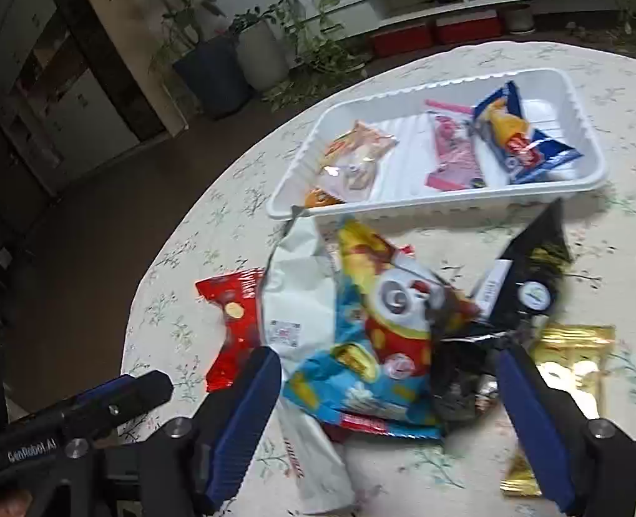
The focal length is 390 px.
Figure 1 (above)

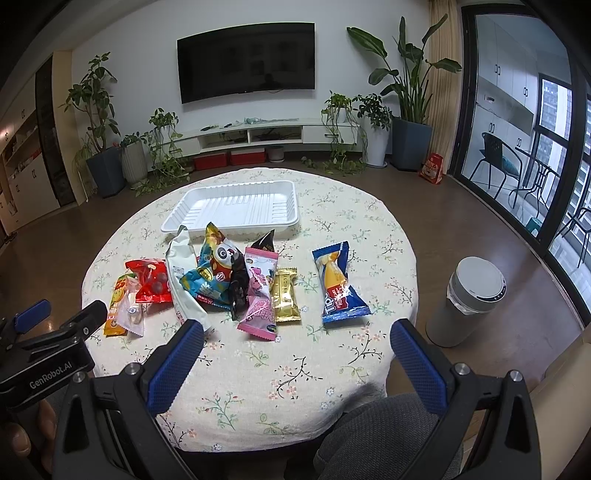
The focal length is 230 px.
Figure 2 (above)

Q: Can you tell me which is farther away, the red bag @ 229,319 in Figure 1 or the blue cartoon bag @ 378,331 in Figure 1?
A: red bag
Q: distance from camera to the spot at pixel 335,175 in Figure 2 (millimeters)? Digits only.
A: 1860
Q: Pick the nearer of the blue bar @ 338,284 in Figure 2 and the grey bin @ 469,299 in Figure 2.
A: blue bar
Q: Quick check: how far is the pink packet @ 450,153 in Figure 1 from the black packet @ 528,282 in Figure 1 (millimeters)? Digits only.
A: 152
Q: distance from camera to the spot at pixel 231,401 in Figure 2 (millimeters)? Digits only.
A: 194
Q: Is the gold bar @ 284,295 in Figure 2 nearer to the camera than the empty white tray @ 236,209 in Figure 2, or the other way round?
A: gold bar
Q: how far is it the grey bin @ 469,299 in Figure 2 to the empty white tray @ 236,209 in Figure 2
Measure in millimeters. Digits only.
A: 674
